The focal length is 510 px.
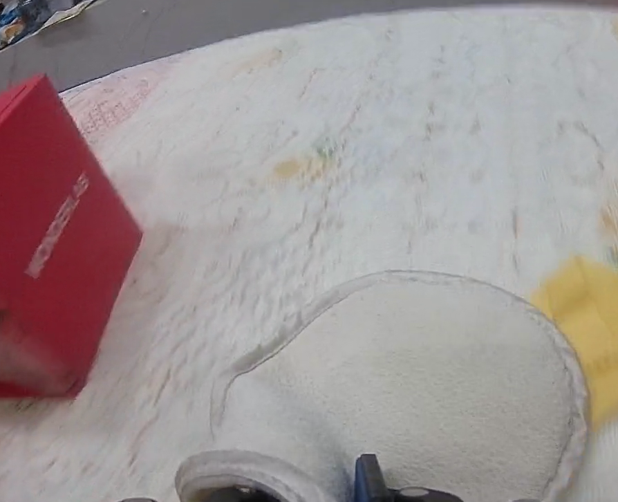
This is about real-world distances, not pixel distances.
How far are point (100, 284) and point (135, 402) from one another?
7.3 centimetres

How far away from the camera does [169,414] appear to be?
0.199 meters

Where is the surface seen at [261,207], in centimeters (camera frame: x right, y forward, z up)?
(-2.5, 27.7, 2.3)

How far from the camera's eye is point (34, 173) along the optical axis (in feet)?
0.691

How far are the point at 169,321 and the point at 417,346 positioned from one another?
0.119 metres

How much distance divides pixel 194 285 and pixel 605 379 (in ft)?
0.611

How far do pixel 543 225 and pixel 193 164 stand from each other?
0.218 m

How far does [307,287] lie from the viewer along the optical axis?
0.227m

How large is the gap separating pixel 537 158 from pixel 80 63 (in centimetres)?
197.3

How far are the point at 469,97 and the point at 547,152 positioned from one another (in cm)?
7.3

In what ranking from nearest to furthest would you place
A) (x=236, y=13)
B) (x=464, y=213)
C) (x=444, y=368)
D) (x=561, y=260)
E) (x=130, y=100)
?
(x=444, y=368), (x=561, y=260), (x=464, y=213), (x=130, y=100), (x=236, y=13)

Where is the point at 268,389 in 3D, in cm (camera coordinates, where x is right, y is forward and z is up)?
(-1.4, 17.8, -4.8)

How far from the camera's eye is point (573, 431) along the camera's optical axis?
14.6 centimetres

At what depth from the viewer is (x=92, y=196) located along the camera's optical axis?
253 mm

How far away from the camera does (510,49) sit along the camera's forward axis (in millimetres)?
342

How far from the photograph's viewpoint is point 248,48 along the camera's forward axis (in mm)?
458

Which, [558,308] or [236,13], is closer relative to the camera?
[558,308]

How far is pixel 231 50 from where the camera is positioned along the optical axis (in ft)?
1.531

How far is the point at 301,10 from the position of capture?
153.3 centimetres

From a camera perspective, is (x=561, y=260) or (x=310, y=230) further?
(x=310, y=230)

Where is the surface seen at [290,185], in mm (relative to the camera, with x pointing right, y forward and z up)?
(-10, 283, 36)

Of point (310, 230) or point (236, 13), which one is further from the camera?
point (236, 13)

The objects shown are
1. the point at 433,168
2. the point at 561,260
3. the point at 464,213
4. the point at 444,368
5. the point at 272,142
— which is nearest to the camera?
the point at 444,368
